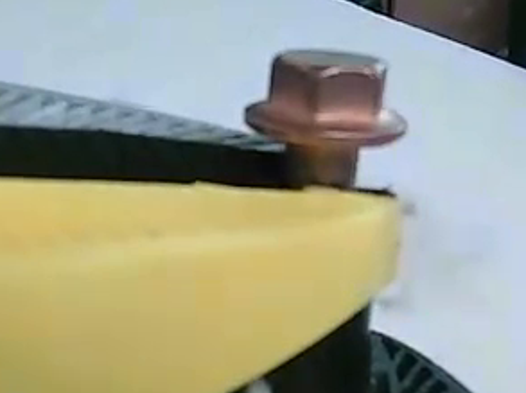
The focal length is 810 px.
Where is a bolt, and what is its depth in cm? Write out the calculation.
Pixel: (325, 101)
Endpoints: (276, 55), (368, 146)
Apparent size = sqrt((368 - 276)^2 + (146 - 55)^2) = 129 px
Physical size: about 1.8 cm
Depth = focal length * physical size / apparent size = 810 * 1.8 / 129 = 11.3 cm
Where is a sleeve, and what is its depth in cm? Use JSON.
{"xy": [318, 375], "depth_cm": 11.6}
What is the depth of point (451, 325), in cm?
31.8
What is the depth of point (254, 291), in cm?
8.7
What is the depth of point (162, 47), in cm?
50.4
